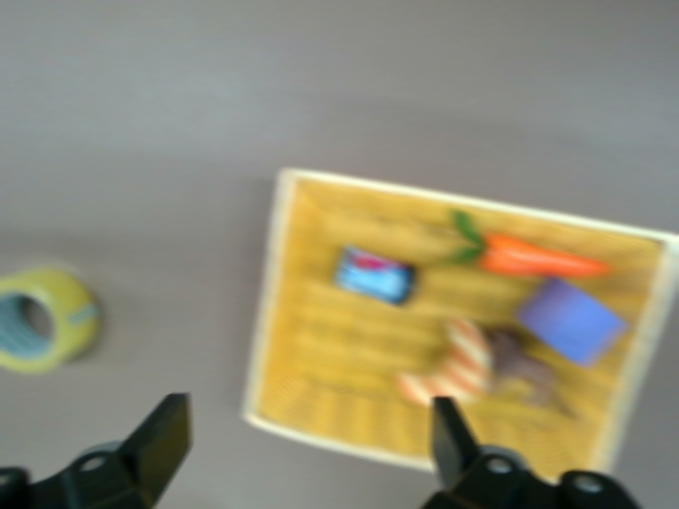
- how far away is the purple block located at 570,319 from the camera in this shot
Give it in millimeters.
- 407 mm
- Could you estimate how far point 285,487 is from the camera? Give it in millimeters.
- 530 mm
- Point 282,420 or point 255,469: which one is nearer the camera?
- point 282,420
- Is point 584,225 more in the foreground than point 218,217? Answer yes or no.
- yes
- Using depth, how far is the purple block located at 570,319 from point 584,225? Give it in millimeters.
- 96 mm
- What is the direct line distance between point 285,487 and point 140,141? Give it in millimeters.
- 461 mm
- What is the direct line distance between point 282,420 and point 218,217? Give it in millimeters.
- 237 mm
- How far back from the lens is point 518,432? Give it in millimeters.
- 487 mm
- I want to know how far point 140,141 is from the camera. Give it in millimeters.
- 455 mm
